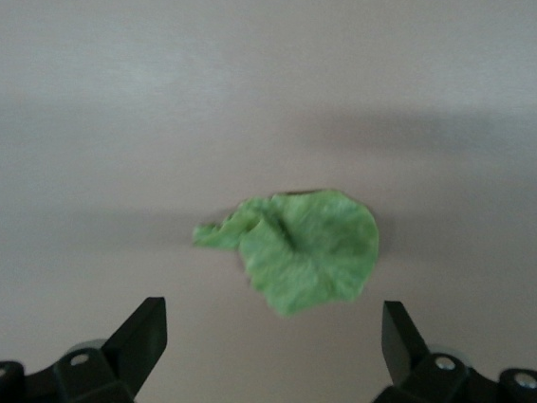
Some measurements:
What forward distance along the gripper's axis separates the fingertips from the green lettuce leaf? 14.1 cm
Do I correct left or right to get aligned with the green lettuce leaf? Right
